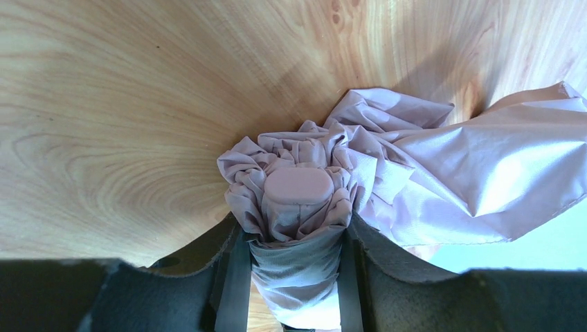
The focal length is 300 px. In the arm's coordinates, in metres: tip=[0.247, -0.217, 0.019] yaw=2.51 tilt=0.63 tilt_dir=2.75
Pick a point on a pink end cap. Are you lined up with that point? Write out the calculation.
Pink end cap: at (300, 185)
Going straight down, the gripper lands at: (276, 182)
Offset right in the image ≈ -0.013 m, ignoring height (the point only appears right of the landing spot because of the viewpoint)
Offset up in the image ≈ 0.039 m
Image right, in the arm's axes = (cos(yaw), sin(yaw)) = (cos(2.51), sin(2.51)) = (-0.807, 0.590)
Image up, in the arm's axes = (-sin(yaw), cos(yaw)) = (-0.590, -0.807)
Move = offset right × image right + offset up × image up = -0.013 × (-0.807, 0.590) + 0.039 × (-0.590, -0.807) = (-0.013, -0.039) m
Target = tip + move = (0.247, -0.217) + (-0.013, -0.039) = (0.234, -0.256) m
Length of the move = √((-0.013)² + (-0.039)²) = 0.041 m
Lined up (within 0.02 m)? 0.041 ≥ 0.02, so no
